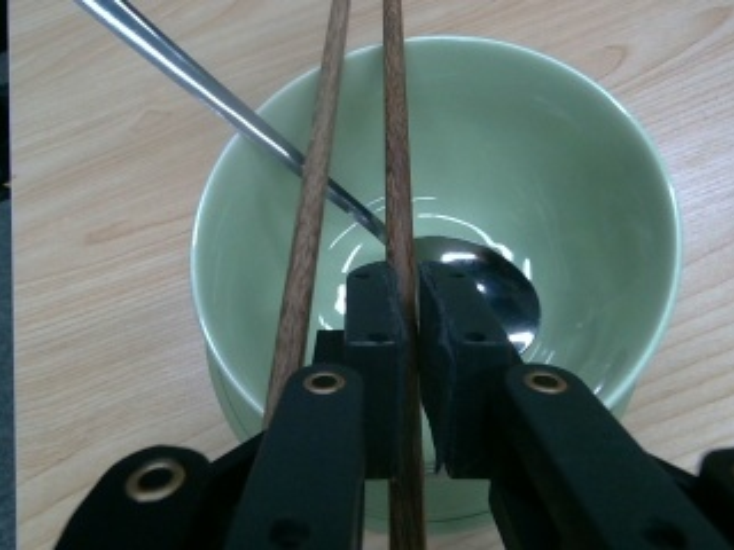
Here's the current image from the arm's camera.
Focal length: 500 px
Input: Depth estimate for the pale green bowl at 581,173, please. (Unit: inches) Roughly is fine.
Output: 6 inches.
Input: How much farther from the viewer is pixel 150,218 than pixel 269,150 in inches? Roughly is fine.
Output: Just about 3 inches.
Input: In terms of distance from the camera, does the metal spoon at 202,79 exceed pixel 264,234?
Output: nope
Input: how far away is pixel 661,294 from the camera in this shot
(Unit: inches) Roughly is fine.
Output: Roughly 4 inches from the viewpoint.
